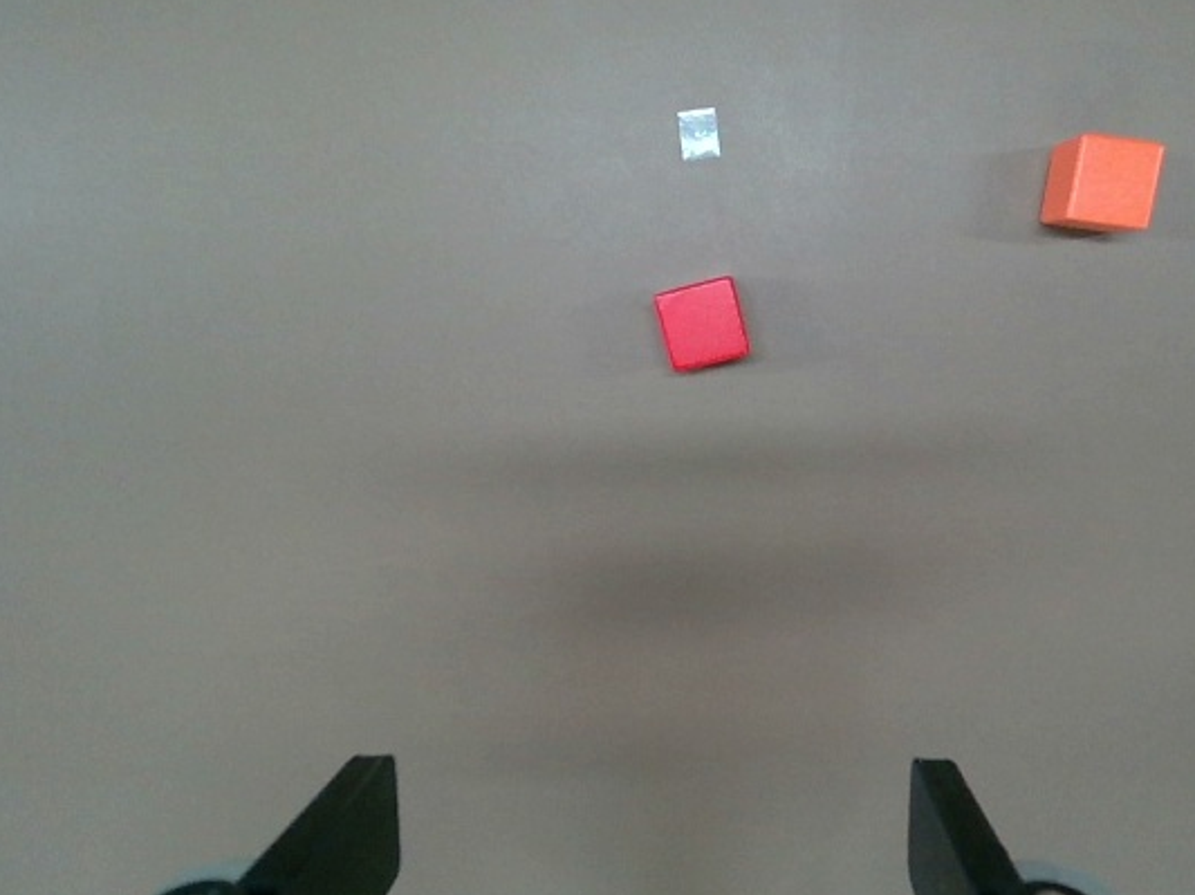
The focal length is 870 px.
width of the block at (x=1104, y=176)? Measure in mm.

about 60mm

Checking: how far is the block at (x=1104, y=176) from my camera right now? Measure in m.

about 0.50m

